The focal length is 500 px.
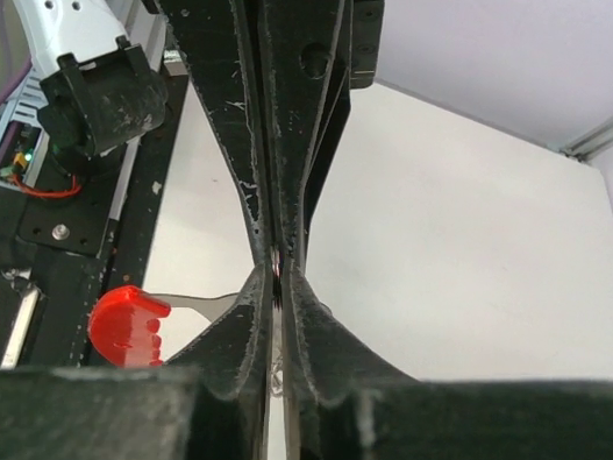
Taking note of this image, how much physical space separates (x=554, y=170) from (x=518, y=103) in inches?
4.85

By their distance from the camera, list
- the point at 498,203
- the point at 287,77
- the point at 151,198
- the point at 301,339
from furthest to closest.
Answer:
the point at 498,203 > the point at 151,198 > the point at 287,77 > the point at 301,339

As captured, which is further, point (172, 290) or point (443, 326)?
point (443, 326)

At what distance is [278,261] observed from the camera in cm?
15.4

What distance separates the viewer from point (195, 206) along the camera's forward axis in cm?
51.8

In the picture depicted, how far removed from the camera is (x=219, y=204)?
530 mm

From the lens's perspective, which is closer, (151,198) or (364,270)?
(151,198)

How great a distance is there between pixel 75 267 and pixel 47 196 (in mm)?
70

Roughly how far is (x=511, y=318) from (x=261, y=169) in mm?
586

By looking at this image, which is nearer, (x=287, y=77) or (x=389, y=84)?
(x=287, y=77)

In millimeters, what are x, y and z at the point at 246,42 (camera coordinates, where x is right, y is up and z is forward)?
(-15, 47, 124)

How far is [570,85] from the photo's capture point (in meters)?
0.79

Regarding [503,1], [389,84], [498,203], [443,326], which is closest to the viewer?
[443,326]

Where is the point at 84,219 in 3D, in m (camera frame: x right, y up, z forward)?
(-0.207, 0.010, 0.455)

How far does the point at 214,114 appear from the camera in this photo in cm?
13.7

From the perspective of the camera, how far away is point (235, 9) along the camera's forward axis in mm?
118

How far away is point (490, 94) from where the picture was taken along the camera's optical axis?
2.663ft

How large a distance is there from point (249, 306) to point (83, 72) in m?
0.32

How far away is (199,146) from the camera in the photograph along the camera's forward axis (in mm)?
548

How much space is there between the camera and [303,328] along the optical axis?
9.5cm

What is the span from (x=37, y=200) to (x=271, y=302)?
1.336 feet

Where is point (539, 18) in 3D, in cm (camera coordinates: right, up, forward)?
(31.2, 28.5, 67.9)

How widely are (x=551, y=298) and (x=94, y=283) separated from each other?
22.89 inches
